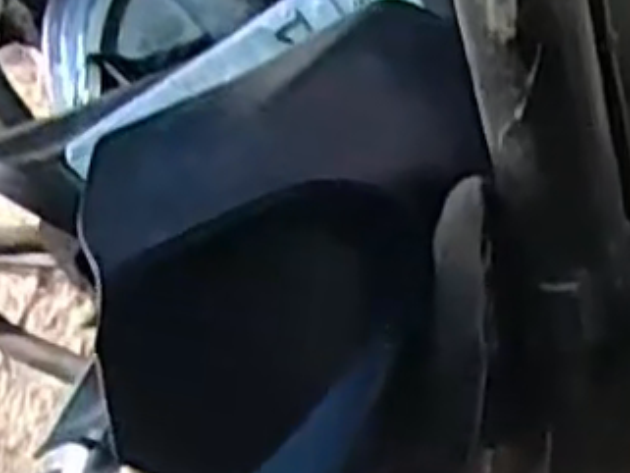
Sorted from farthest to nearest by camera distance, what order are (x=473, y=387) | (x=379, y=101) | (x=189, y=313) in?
(x=379, y=101) → (x=473, y=387) → (x=189, y=313)

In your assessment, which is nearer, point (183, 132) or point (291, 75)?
point (183, 132)

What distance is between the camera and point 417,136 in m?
0.589

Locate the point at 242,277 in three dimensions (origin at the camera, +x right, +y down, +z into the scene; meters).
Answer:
(-0.027, 0.016, 0.491)

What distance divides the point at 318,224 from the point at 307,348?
50 mm

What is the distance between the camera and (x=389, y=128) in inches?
23.14

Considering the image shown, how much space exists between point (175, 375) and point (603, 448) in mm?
413

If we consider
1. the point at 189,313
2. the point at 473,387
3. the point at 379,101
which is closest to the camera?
the point at 189,313

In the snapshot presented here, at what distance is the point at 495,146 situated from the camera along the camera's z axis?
552mm

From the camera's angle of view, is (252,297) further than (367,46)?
No

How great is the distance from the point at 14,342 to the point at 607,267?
386mm

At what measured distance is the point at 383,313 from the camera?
51.6 centimetres

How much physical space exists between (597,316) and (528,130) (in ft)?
0.373

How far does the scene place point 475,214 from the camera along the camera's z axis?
540 millimetres

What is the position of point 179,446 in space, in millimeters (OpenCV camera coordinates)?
(-52, 81, 502)

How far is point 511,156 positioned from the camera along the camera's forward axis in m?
0.547

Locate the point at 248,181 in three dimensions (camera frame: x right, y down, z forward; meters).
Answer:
(-0.027, -0.022, 0.529)

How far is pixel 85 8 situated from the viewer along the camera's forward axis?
721 mm

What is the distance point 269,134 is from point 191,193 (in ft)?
0.204

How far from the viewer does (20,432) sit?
936 millimetres

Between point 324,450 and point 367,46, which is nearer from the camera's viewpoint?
point 324,450

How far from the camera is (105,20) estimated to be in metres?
0.723

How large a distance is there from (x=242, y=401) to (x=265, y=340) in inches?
1.01
